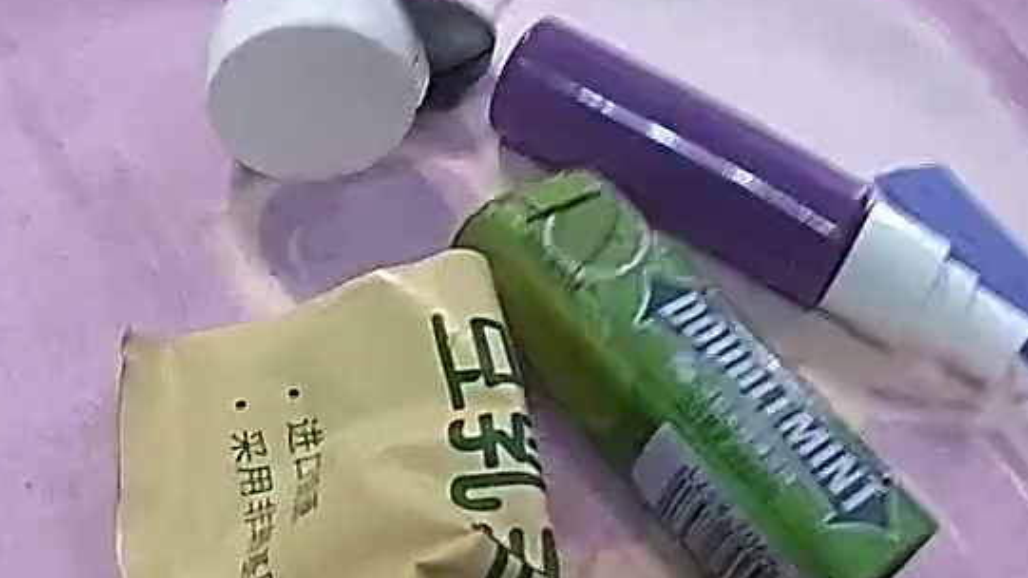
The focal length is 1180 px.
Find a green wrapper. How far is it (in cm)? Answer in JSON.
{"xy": [778, 499], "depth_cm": 15.1}
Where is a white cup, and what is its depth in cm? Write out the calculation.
Position in the image: (312, 78)
Edges: (208, 71), (428, 71)
Size in the image = 428 - 208 = 220 px
Real size ≈ 3.7 cm
Distance from the camera = focal length · real size / size in the image = 1180 · 3.7 / 220 = 19.8 cm
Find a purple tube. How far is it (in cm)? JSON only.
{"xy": [704, 173], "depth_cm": 19.7}
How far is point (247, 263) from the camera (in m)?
0.188
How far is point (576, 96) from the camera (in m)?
0.202
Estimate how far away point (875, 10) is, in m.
0.273
